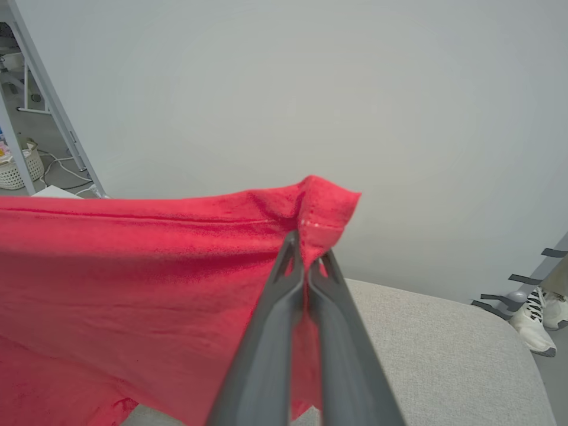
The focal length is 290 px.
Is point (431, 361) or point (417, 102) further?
point (417, 102)

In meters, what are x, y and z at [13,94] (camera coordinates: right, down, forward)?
(-2.051, -0.900, 2.171)

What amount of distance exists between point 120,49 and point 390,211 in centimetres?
64.3

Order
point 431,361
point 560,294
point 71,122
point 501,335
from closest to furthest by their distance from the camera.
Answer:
point 431,361 → point 501,335 → point 71,122 → point 560,294

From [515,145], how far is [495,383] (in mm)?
368

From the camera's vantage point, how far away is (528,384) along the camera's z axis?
0.39 m

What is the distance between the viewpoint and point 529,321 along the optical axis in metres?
0.78

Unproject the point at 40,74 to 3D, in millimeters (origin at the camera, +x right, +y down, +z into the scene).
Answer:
(-577, -328, 681)

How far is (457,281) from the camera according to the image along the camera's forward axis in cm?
68.1

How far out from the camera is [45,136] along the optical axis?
5.633 ft

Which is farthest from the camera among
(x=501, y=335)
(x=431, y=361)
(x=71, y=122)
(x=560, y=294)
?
(x=560, y=294)

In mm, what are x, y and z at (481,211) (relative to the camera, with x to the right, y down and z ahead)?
(387, -3, 548)

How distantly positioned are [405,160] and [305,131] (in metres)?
0.20

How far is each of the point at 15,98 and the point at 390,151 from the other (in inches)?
110.74

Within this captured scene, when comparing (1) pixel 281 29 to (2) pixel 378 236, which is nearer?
(1) pixel 281 29

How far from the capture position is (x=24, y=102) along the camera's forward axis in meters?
2.06

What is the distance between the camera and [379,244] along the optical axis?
0.68m

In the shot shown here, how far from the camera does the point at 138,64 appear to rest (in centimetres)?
58.4

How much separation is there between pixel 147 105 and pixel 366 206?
52.9cm

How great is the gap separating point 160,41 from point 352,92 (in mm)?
371

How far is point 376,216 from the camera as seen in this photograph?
63.5cm

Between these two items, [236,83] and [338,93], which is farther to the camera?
[236,83]

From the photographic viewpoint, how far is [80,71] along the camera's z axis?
64.2 cm
